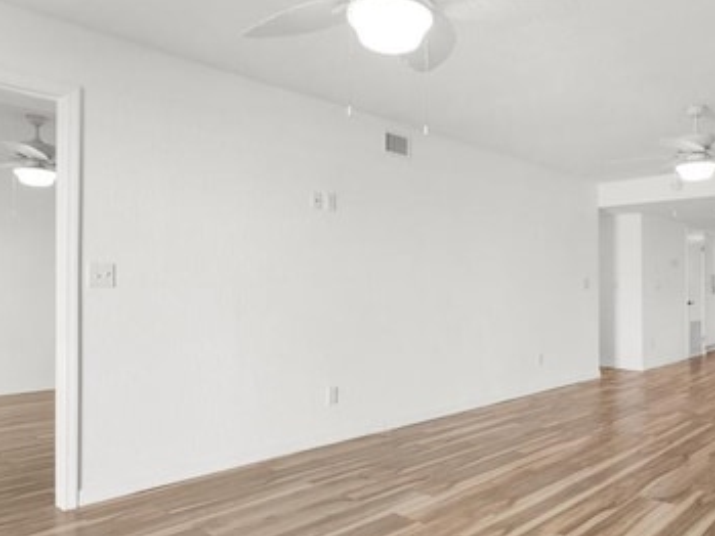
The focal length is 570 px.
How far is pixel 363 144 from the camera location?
4765mm

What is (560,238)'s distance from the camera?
6630 millimetres

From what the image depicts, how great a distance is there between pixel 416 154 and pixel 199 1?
2479 mm

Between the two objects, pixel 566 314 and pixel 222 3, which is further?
pixel 566 314

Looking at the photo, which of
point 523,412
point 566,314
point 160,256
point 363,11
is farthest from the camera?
point 566,314

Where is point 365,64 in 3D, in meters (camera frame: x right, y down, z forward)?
(0.09, -1.31, 3.79)

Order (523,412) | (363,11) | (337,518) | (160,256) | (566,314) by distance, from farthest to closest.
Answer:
(566,314) → (523,412) → (160,256) → (337,518) → (363,11)

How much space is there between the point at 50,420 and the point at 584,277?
19.6 ft

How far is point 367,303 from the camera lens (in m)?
4.71

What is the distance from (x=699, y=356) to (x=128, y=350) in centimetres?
907

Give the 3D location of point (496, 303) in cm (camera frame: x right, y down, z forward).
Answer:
(149, 38, 582)

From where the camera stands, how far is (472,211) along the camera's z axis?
18.4 feet

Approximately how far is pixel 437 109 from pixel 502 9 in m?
2.56

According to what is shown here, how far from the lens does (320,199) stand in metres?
4.46

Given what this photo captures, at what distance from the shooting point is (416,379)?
5.04m

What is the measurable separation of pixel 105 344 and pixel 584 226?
5693 mm

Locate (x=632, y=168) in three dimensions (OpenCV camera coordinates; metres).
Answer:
(3.20, -1.16, 6.25)

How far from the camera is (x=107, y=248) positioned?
3.53 metres

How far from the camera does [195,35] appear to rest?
3.49 metres

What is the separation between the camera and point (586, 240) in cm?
703

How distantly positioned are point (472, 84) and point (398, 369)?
2391 millimetres

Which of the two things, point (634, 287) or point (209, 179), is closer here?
point (209, 179)

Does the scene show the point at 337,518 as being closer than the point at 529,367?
Yes
